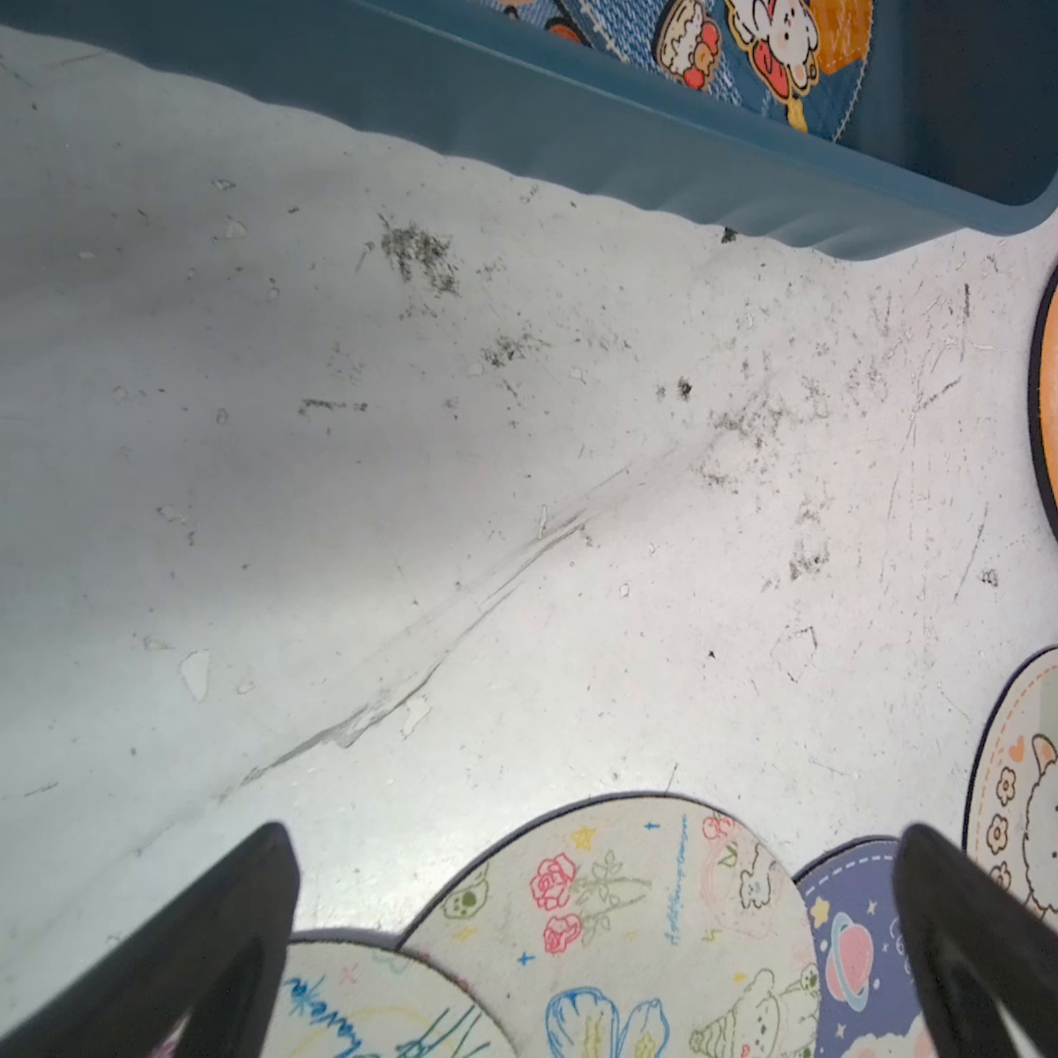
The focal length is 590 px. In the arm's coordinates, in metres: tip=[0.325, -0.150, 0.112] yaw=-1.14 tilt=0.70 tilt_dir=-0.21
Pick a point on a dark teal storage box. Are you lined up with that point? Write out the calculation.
Dark teal storage box: at (955, 152)
Spot straight below the gripper: (468, 726)
Offset right in the image ≈ 0.181 m
Offset up in the image ≈ 0.198 m
Image right, in the arm's axes = (cos(yaw), sin(yaw)) = (cos(-1.14), sin(-1.14)) = (0.418, -0.909)
Image up, in the arm's axes = (-sin(yaw), cos(yaw)) = (0.909, 0.418)
Move = offset right · image right + offset up · image up = 0.181 · (0.418, -0.909) + 0.198 · (0.909, 0.418) = (0.256, -0.082) m
Target = tip + move = (0.325, -0.150) + (0.256, -0.082) = (0.581, -0.232) m
Length of the move = √(0.256² + (-0.082)²) = 0.269 m
Lined up (within 0.02 m)? 0.269 ≥ 0.02, so no
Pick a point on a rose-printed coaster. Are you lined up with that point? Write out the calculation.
Rose-printed coaster: at (626, 935)
Spot straight below the gripper: (468, 726)
Offset right in the image ≈ 0.055 m
Offset up in the image ≈ -0.070 m
Image right, in the arm's axes = (cos(yaw), sin(yaw)) = (cos(-1.14), sin(-1.14)) = (0.418, -0.909)
Image up, in the arm's axes = (-sin(yaw), cos(yaw)) = (0.909, 0.418)
Move = offset right · image right + offset up · image up = 0.055 · (0.418, -0.909) + (-0.070) · (0.909, 0.418) = (-0.041, -0.079) m
Target = tip + move = (0.325, -0.150) + (-0.041, -0.079) = (0.284, -0.229) m
Length of the move = √((-0.041)² + (-0.079)²) = 0.089 m
Lined up (within 0.02 m)? 0.089 ≥ 0.02, so no
